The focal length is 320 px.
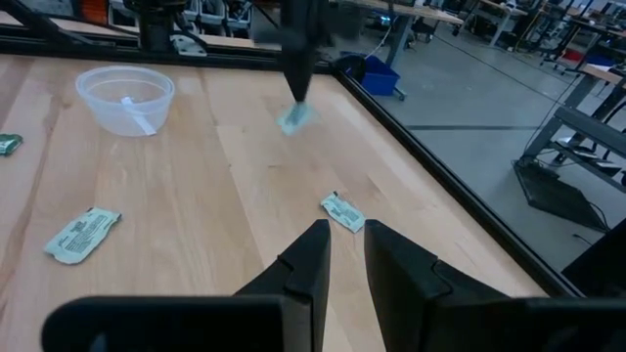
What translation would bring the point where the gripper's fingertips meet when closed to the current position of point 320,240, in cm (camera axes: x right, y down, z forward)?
(-0.9, -0.1, -2.3)

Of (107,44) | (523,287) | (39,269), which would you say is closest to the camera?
(39,269)

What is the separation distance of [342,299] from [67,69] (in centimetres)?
51.3

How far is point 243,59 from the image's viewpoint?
0.614 meters

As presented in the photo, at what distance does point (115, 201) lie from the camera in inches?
12.14

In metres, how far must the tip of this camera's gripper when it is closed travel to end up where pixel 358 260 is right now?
0.233

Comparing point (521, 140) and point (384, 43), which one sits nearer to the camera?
point (521, 140)

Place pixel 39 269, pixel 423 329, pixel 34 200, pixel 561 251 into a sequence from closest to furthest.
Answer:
pixel 423 329 → pixel 39 269 → pixel 34 200 → pixel 561 251

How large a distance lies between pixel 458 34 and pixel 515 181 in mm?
4457

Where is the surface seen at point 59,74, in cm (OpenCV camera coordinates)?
(-37.0, -14.8, 45.3)

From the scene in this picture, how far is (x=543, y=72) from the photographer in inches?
203.96

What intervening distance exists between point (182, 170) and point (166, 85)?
12.5cm

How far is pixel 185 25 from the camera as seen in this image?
59.5cm

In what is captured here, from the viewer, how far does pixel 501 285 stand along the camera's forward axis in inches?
13.78

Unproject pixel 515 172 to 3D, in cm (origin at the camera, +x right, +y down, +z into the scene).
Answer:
(152.5, -3.2, 236.4)

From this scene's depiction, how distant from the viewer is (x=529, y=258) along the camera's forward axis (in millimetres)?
371

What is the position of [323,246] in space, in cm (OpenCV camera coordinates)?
(0.2, 1.8, 8.2)

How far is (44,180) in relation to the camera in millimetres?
306

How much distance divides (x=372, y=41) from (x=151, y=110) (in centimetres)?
394.8

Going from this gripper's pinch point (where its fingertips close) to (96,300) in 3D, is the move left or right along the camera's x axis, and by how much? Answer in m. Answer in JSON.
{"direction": "left", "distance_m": 0.035}

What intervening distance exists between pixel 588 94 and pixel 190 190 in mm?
2971

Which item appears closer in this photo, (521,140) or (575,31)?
(521,140)

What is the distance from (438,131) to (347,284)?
8.249ft

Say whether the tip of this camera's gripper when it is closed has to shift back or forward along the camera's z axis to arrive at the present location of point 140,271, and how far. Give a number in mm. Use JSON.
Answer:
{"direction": "forward", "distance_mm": 153}

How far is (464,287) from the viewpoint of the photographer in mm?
61

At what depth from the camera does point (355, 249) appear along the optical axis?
33.8 centimetres

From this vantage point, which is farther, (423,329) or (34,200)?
(34,200)
